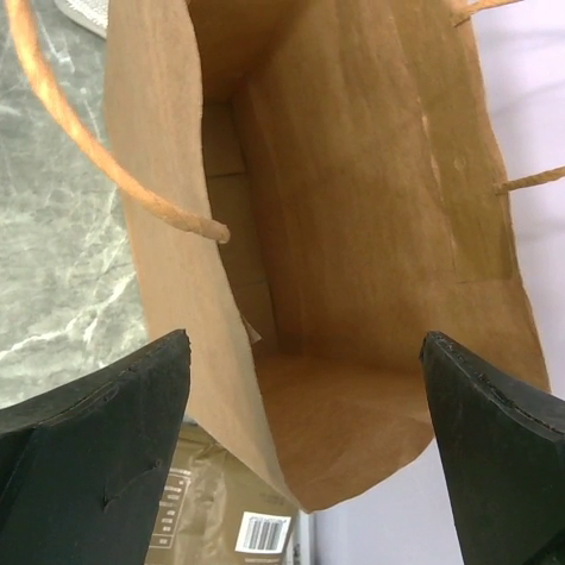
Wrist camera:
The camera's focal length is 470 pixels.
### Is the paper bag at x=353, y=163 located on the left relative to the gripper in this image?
no

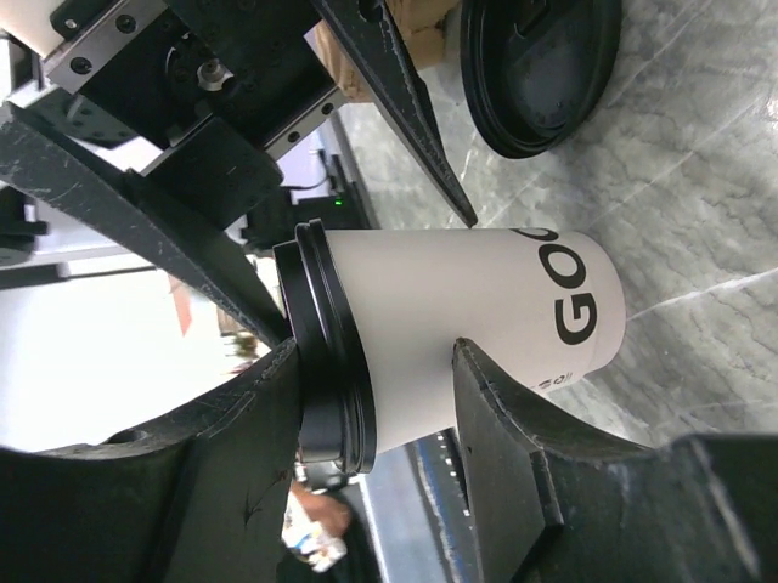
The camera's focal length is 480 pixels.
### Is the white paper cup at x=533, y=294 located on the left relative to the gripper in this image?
no

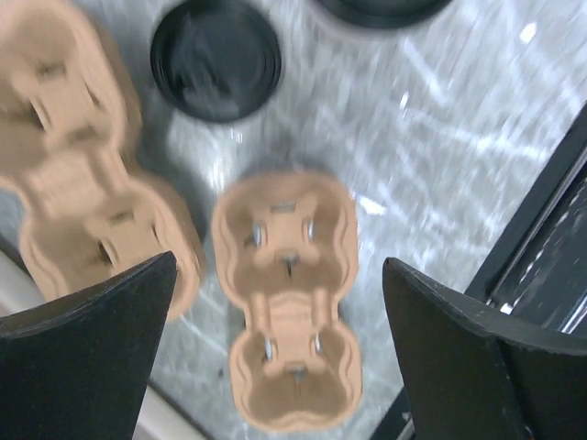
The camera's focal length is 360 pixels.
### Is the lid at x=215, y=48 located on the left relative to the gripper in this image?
yes

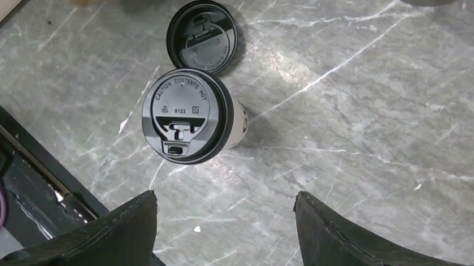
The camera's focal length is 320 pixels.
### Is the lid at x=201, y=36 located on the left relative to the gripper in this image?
yes

